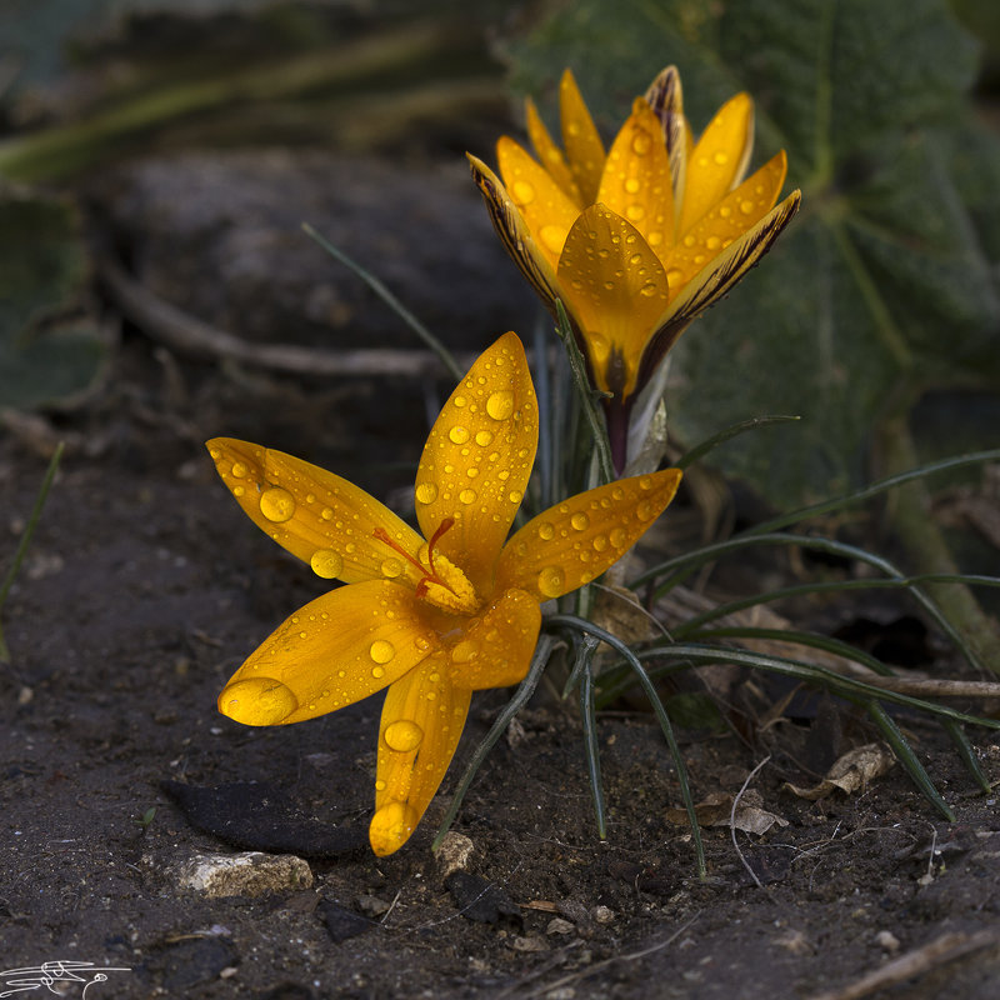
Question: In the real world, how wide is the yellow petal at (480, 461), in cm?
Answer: 1.2 cm

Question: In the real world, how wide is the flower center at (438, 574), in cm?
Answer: 0.9 cm

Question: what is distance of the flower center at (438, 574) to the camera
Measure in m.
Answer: 0.187 m

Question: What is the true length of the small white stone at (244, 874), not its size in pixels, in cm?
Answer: 1.5 cm

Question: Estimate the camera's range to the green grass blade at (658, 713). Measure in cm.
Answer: 19.4 cm

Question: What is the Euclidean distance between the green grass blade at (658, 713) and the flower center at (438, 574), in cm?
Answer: 3.0 cm

